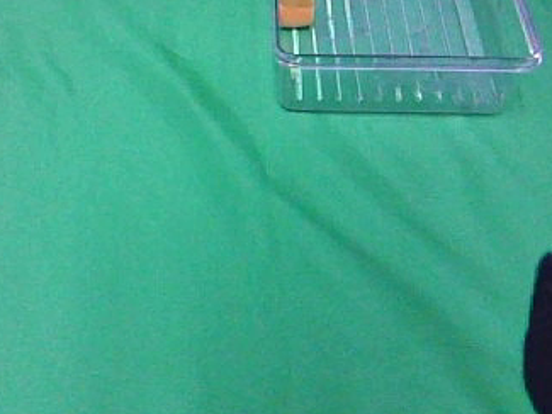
closer to camera (the point at (226, 44) vs the point at (291, 267)) = The point at (291, 267)
camera depth of the point at (267, 367) = 38.0 centimetres
distance camera to the point at (129, 343) = 37.9 centimetres
the point at (289, 100) z distance from camera = 45.7 centimetres
lens-to-point at (342, 311) distance = 39.7 centimetres
the point at (153, 90) distance from viewpoint = 45.7 centimetres
3D distance between the point at (289, 100) and the point at (342, 311) = 12.2 centimetres
dist the point at (291, 267) to the point at (267, 367) = 5.0 centimetres
